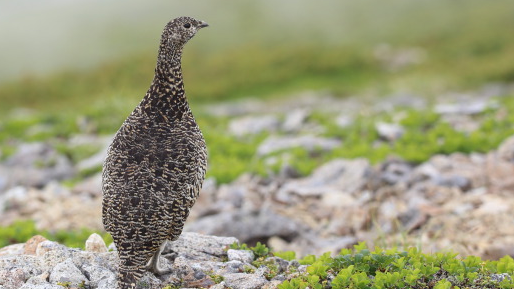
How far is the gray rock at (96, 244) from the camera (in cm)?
906.2
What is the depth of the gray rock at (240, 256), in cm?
871.9
